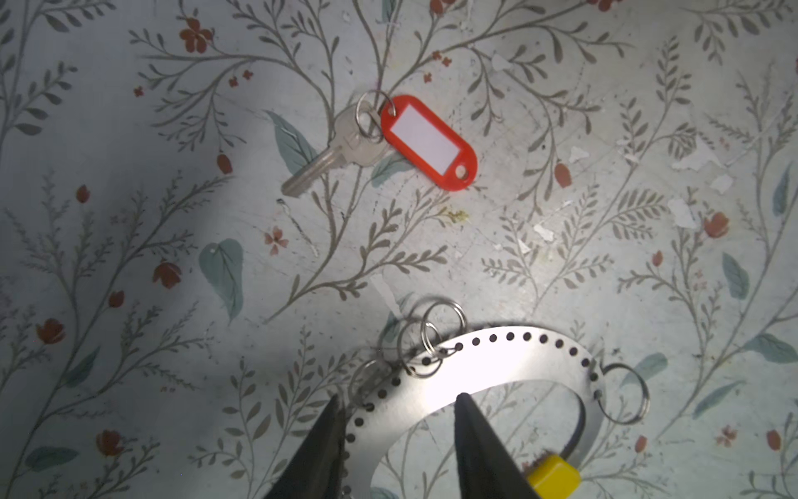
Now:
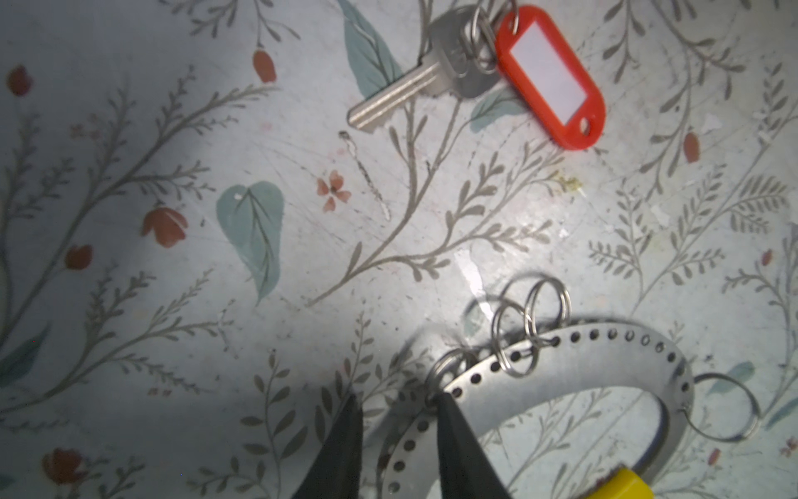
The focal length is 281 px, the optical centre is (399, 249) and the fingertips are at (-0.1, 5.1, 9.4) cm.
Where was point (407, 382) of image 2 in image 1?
[343, 379]
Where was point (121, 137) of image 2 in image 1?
[140, 220]
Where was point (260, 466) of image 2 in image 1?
[238, 445]
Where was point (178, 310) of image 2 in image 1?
[177, 331]
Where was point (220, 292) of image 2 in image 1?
[204, 317]
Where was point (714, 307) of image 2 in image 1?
[612, 306]
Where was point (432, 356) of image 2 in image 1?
[361, 358]
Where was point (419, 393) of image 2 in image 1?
[353, 388]
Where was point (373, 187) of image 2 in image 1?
[303, 235]
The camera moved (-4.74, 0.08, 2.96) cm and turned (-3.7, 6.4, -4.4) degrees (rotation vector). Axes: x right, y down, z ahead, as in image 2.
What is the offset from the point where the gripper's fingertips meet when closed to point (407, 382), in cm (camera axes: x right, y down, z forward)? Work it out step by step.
Same point in image 1: (343, 379)
Lens distortion: small
With the camera's turn undone = (343, 379) rotated by (3.7, -6.4, 4.4) degrees = (302, 355)
Parallax in x = 302 - 407 = -105 px
Pixels from centre = 302 - 399 = -97 px
Depth = (focal length * move right - pixels from centre * move ahead) / parallax = (281 * (-4.74) - (-97) * 2.96) / (-105) = (-1331.94 - (-287.12)) / (-105) = -1044.82 / (-105) = 10.0 cm
Right of the camera: about 0.3 cm
Down from the camera: about 4.4 cm
Offset = (right, down, depth) - fingertips = (0.3, 4.4, 10.0) - (-0.1, 5.1, 9.4) = (0.4, -0.7, 0.6) cm
Is that point where the fingertips would close? maybe
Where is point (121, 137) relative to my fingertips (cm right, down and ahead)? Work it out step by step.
Same point in image 1: (140, 220)
Lens distortion: small
With the camera's turn undone = (140, 220) rotated by (3.7, -6.4, 4.4) degrees = (76, 173)
Parallax in x = 76 - 121 = -45 px
Pixels from centre = 76 - 399 = -323 px
Depth = (focal length * move right - pixels from centre * move ahead) / parallax = (281 * (-4.74) - (-323) * 2.96) / (-45) = (-1331.94 - (-956.08)) / (-45) = -375.86 / (-45) = 8.4 cm
Right of the camera: about -8.4 cm
Down from the camera: about -3.1 cm
Offset = (right, down, depth) - fingertips = (-8.4, -3.1, 8.4) - (-0.1, 5.1, 9.4) = (-8.3, -8.2, -1.0) cm
Is that point where the fingertips would close? no
